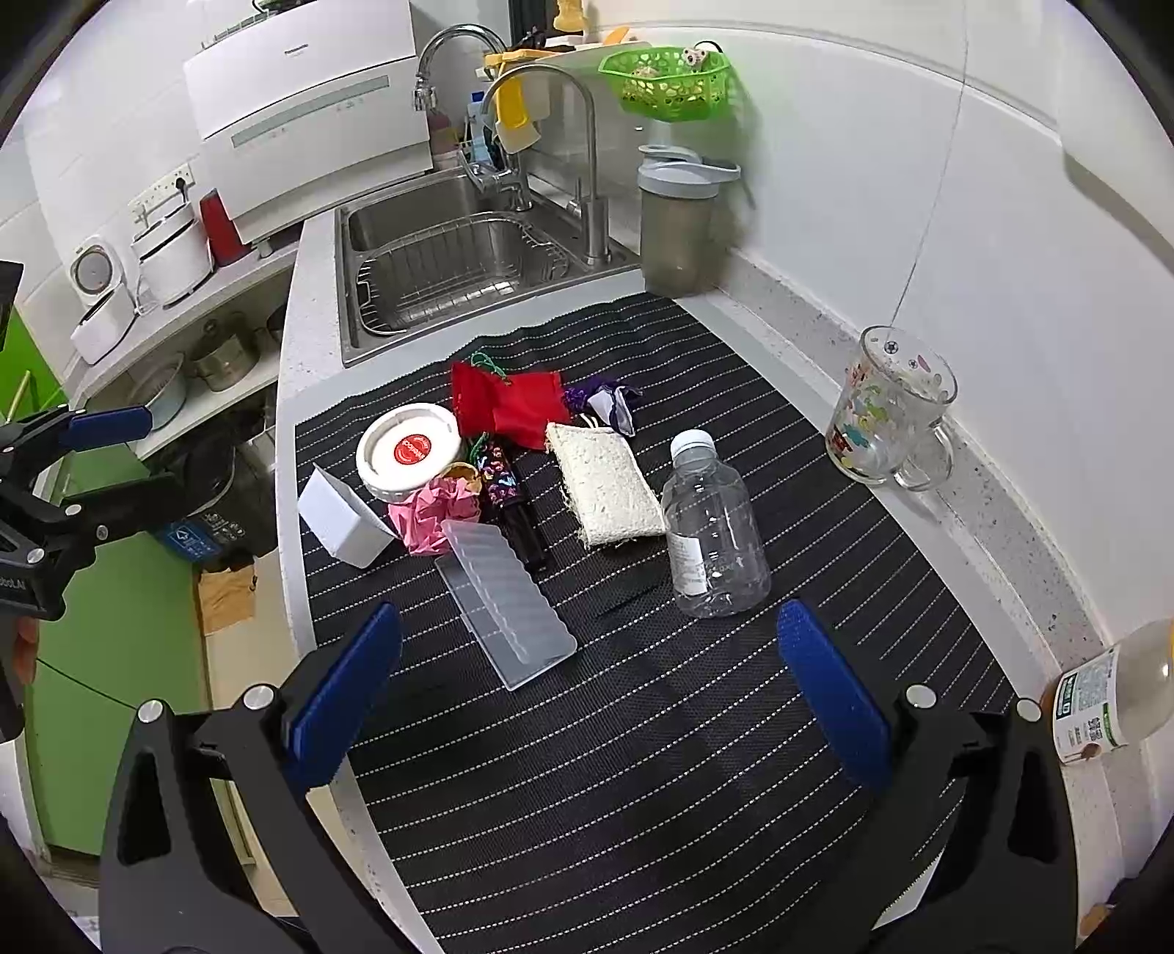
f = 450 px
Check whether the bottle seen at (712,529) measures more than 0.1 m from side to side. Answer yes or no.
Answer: No
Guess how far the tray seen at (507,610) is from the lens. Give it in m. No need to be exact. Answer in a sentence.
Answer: In this image, the depth of the tray seen at (507,610) is roughly 0.25 m.
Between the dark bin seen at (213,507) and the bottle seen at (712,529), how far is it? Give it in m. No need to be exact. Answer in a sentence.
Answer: Taking depth into account, the bottle seen at (712,529) and the dark bin seen at (213,507) are 1.37 m apart.
